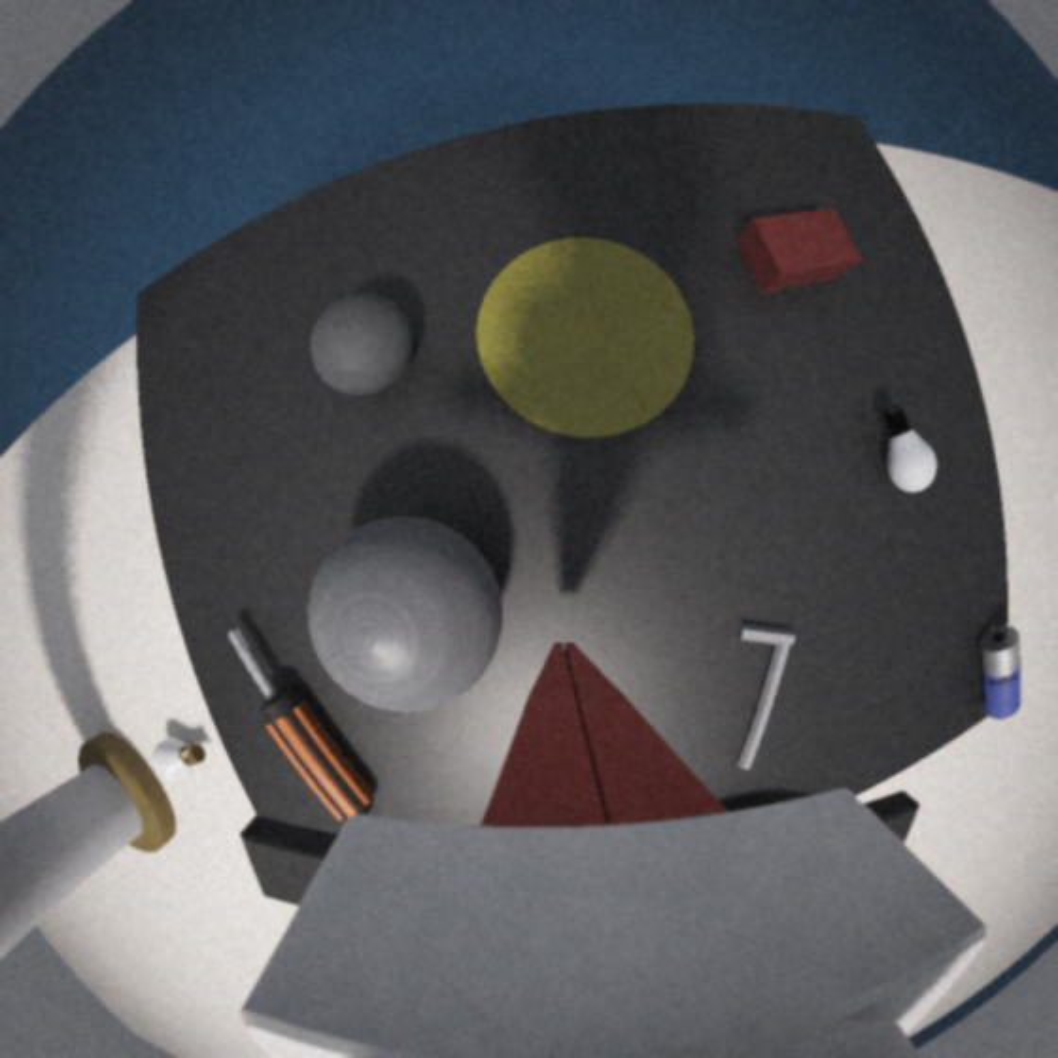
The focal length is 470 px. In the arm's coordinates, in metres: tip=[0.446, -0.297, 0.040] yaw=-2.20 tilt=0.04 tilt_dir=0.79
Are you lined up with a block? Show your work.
Block: at (796, 248)
Spot straight below the gripper: (561, 630)
Gap right in the picture ≈ 0.099 m
Gap up in the picture ≈ 0.159 m
Picture right, in the arm's axes = (cos(yaw), sin(yaw)) = (cos(-2.20), sin(-2.20)) = (-0.589, -0.808)
Picture up, in the arm's axes = (-sin(yaw), cos(yaw)) = (0.808, -0.589)
Move = gap right * picture right + gap up * picture up = 0.099 * (-0.589, -0.808) + 0.159 * (0.808, -0.589) = (0.070, -0.174) m
Goal = tip + move = (0.446, -0.297) + (0.070, -0.174) = (0.516, -0.471) m
Distance to move = sqrt(0.070^2 + (-0.174)^2) = 0.188 m
Lined up (within 0.02 m)? 0.188 >= 0.02, so no
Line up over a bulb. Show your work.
Bulb: at (907, 452)
Spot straight below the gripper: (561, 630)
Gap right in the picture ≈ 0.151 m
Gap up in the picture ≈ 0.075 m
Picture right, in the arm's axes = (cos(yaw), sin(yaw)) = (cos(-2.20), sin(-2.20)) = (-0.589, -0.808)
Picture up, in the arm's axes = (-sin(yaw), cos(yaw)) = (0.808, -0.589)
Move = gap right * picture right + gap up * picture up = 0.151 * (-0.589, -0.808) + 0.075 * (0.808, -0.589) = (-0.028, -0.166) m
Goal = tip + move = (0.446, -0.297) + (-0.028, -0.166) = (0.418, -0.463) m
Distance to move = sqrt((-0.028)^2 + (-0.166)^2) = 0.168 m
Lined up before moving (within 0.02 m)? 0.168 >= 0.02, so no
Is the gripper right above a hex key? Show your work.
Hex key: at (771, 681)
Spot straight below the gripper: (561, 630)
Gap right in the picture ≈ 0.092 m
Gap up in the picture ≈ -0.025 m
Picture right, in the arm's axes = (cos(yaw), sin(yaw)) = (cos(-2.20), sin(-2.20)) = (-0.589, -0.808)
Picture up, in the arm's axes = (-sin(yaw), cos(yaw)) = (0.808, -0.589)
Move = gap right * picture right + gap up * picture up = 0.092 * (-0.589, -0.808) + (-0.025) * (0.808, -0.589) = (-0.074, -0.060) m
Goal = tip + move = (0.446, -0.297) + (-0.074, -0.060) = (0.372, -0.357) m
Distance to move = sqrt((-0.074)^2 + (-0.060)^2) = 0.095 m
Lined up (within 0.02 m)? 0.095 >= 0.02, so no
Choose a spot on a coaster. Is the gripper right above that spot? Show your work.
Coaster: at (584, 337)
Spot straight below the gripper: (561, 630)
Gap right in the picture ≈ 0.009 m
Gap up in the picture ≈ 0.117 m
Picture right, in the arm's axes = (cos(yaw), sin(yaw)) = (cos(-2.20), sin(-2.20)) = (-0.589, -0.808)
Picture up, in the arm's axes = (-sin(yaw), cos(yaw)) = (0.808, -0.589)
Move = gap right * picture right + gap up * picture up = 0.009 * (-0.589, -0.808) + 0.117 * (0.808, -0.589) = (0.089, -0.076) m
Goal = tip + move = (0.446, -0.297) + (0.089, -0.076) = (0.535, -0.373) m
Distance to move = sqrt(0.089^2 + (-0.076)^2) = 0.117 m
Lined up (within 0.02 m)? 0.117 >= 0.02, so no
